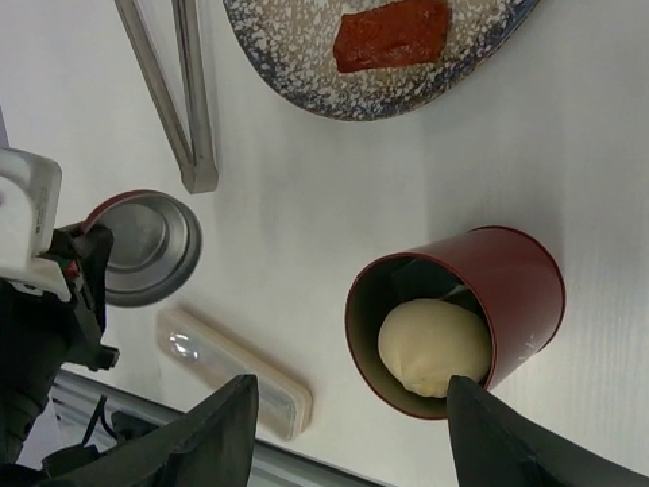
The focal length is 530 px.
[INFO] measured fingertip distance to the speckled plate at 285,26: 314 millimetres
